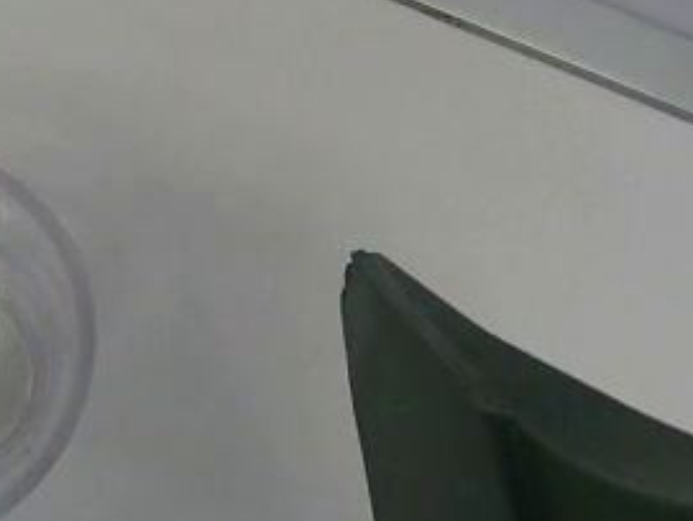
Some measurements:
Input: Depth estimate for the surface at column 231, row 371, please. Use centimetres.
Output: 22.5 centimetres
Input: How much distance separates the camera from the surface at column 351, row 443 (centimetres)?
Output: 22.8 centimetres
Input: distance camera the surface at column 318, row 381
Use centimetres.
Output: 22.9 centimetres
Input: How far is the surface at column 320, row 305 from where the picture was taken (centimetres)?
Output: 23.3 centimetres
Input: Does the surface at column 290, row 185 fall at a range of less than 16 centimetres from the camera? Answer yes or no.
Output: No
